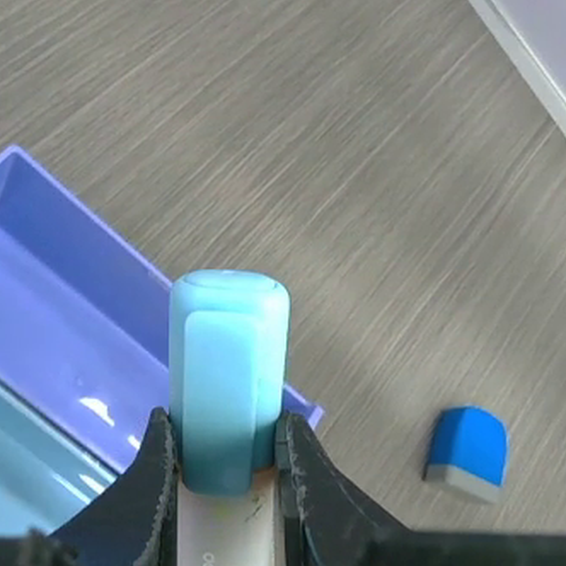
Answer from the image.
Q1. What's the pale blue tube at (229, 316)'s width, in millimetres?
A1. 22 mm

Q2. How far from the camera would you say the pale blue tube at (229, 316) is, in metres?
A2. 0.124 m

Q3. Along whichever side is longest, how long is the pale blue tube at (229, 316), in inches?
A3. 1.7 in

